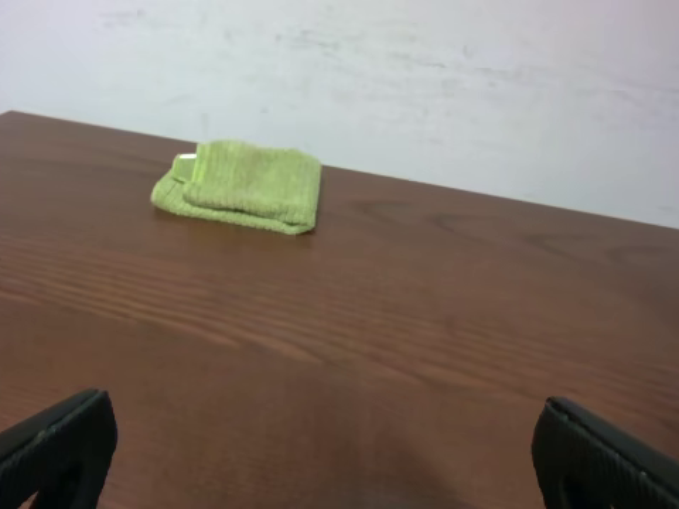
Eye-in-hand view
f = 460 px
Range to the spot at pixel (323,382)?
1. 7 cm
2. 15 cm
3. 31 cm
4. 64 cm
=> 3. 31 cm
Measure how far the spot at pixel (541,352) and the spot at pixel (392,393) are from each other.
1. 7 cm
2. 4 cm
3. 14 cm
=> 3. 14 cm
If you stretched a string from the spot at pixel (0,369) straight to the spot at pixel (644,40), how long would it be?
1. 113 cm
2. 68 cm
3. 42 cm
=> 2. 68 cm
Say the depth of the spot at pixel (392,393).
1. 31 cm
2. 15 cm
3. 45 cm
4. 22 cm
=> 1. 31 cm
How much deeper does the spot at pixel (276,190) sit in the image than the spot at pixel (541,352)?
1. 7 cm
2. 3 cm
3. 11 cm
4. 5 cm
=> 3. 11 cm
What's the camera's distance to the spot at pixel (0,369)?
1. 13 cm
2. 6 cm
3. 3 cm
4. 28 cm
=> 4. 28 cm
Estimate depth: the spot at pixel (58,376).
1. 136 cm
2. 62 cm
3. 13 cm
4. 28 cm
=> 4. 28 cm
